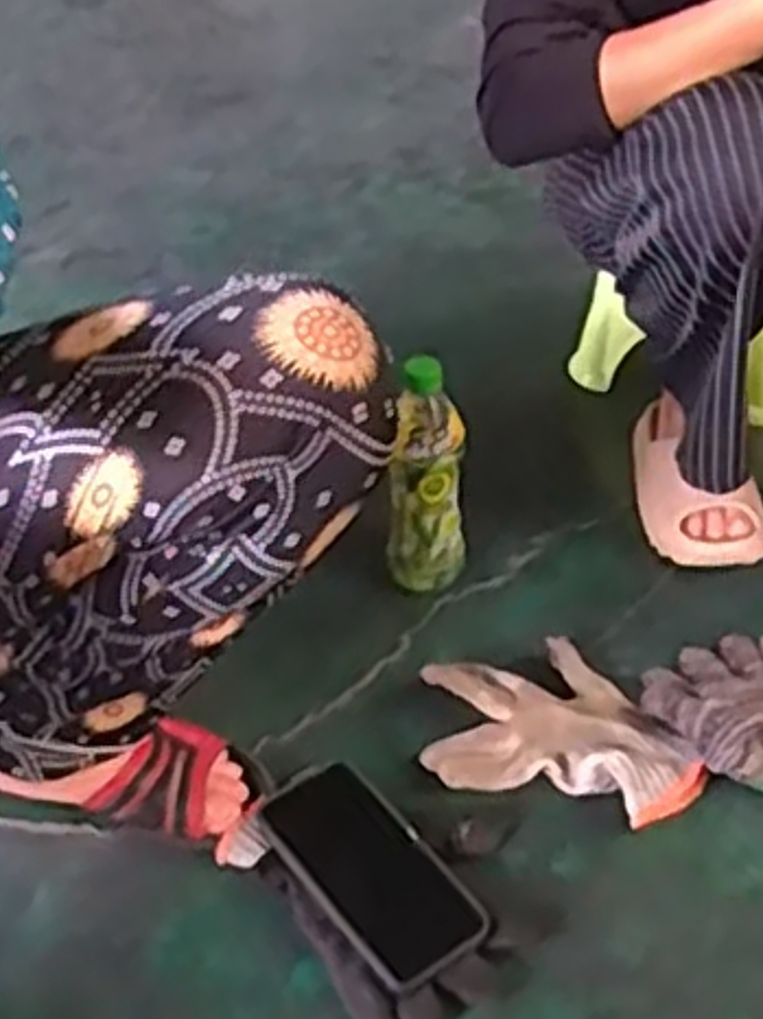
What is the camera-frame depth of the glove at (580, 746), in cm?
95.4
